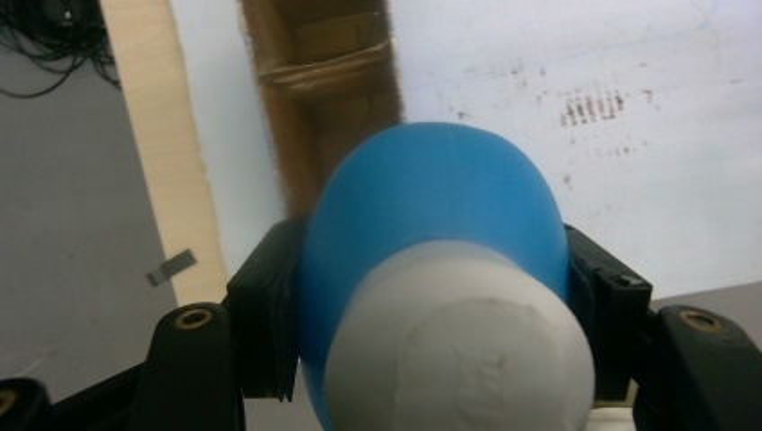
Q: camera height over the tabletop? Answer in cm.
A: 46.4 centimetres
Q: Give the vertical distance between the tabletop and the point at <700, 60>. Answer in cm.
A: 0.0 centimetres
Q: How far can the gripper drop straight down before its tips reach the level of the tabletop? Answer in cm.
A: 35.3 centimetres
